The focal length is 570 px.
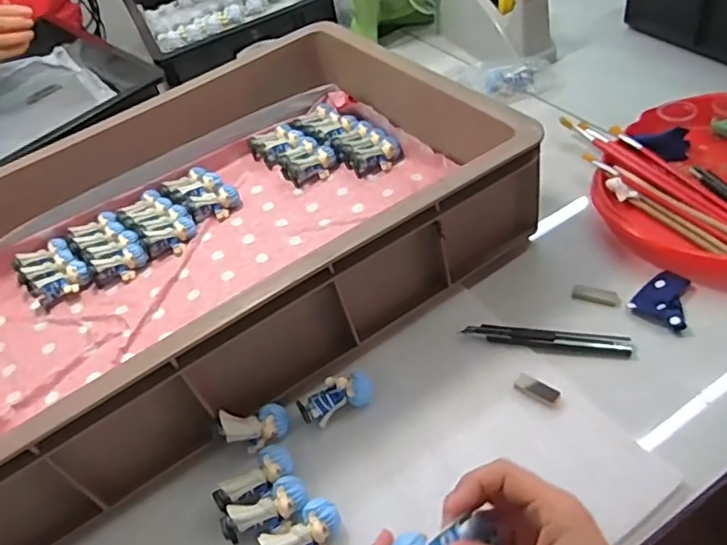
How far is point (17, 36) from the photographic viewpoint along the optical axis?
86.2 cm

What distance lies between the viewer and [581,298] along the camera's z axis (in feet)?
1.686

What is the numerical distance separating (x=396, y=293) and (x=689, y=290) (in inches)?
10.10

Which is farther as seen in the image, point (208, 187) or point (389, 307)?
point (208, 187)

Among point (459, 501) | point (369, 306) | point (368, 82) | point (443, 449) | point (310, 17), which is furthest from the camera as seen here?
point (310, 17)

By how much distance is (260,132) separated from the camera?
751mm

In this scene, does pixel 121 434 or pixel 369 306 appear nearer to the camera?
pixel 121 434

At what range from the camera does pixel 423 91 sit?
1.938 feet

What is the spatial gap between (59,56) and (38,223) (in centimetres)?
50.7

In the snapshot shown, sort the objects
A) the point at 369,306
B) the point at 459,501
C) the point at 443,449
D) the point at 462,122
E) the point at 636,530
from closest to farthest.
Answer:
1. the point at 459,501
2. the point at 636,530
3. the point at 443,449
4. the point at 369,306
5. the point at 462,122

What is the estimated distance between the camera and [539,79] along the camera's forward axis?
733mm

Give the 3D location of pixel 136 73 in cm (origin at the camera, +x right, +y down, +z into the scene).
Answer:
(-38.7, -34.1, 97.1)

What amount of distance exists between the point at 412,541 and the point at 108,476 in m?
0.241

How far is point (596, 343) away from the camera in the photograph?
0.477 metres

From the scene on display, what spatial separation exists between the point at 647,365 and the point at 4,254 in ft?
2.288

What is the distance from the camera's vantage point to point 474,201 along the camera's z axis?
1.579 feet

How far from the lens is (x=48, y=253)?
0.665 metres

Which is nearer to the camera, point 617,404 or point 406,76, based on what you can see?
point 617,404

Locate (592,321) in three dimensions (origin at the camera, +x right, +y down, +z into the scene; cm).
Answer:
(19.9, 4.3, 49.3)

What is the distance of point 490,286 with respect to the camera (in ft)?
1.754

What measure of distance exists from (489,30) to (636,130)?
285 mm

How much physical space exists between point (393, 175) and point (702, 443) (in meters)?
0.416

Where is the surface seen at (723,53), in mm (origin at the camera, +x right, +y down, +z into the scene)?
(439, -267, 694)
